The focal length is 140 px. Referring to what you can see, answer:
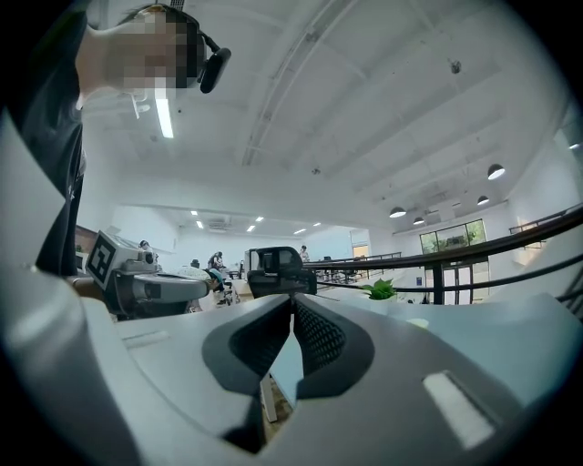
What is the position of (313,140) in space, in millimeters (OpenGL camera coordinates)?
(522, 2058, -2873)

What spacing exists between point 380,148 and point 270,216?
344.5cm

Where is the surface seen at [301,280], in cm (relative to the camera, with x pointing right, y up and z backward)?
(6.0, -31.9, -81.8)

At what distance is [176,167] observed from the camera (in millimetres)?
2511

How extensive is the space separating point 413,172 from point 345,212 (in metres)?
2.734

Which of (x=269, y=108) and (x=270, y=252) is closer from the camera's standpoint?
(x=270, y=252)

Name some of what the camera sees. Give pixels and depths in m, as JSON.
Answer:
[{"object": "green plant", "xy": [381, 291], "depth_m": 0.563}]

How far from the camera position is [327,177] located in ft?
13.892

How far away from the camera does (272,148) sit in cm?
303.8

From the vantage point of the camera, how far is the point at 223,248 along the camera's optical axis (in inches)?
221.42

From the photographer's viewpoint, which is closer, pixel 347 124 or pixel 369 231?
pixel 347 124

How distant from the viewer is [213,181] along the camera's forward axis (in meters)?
2.894

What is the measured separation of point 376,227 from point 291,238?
3768 mm

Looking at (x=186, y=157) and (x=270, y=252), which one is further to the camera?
(x=186, y=157)

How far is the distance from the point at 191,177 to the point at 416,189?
7441 mm

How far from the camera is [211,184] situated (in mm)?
2869

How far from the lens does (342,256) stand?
17.226 feet

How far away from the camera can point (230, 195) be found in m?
3.046
